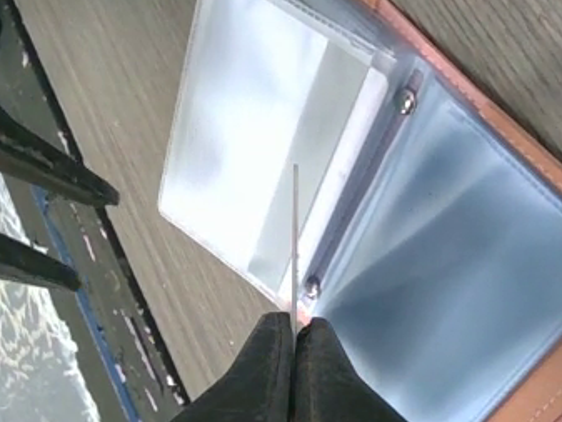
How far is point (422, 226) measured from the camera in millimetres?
180

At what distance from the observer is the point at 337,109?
0.610ft

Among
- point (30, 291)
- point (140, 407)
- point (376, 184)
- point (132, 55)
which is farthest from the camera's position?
point (30, 291)

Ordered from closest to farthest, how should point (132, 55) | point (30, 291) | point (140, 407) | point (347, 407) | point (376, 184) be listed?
point (347, 407) < point (376, 184) < point (132, 55) < point (140, 407) < point (30, 291)

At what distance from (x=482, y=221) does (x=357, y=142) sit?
0.039 metres

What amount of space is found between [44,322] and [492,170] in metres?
0.373

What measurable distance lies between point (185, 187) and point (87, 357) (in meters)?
0.216

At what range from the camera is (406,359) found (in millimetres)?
193

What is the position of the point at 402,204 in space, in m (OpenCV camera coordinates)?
(0.031, -0.002, 0.183)

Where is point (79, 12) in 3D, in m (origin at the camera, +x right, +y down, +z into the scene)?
(-0.092, -0.090, 0.337)

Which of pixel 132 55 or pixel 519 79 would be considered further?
pixel 132 55

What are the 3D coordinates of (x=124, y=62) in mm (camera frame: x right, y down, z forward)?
(-66, -62, 311)

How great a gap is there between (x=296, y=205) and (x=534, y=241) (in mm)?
74

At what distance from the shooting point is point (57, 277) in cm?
19.5

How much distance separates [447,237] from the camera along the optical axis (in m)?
0.174

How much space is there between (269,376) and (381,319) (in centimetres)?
9.7

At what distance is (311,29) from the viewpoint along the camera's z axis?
0.185m

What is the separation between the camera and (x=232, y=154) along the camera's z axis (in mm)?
219

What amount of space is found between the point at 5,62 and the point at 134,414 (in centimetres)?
21.8

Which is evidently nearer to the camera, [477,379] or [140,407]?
[477,379]

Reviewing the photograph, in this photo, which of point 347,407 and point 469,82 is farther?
point 469,82

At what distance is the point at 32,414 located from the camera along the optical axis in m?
0.543

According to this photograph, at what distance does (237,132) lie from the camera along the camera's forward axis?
8.42 inches
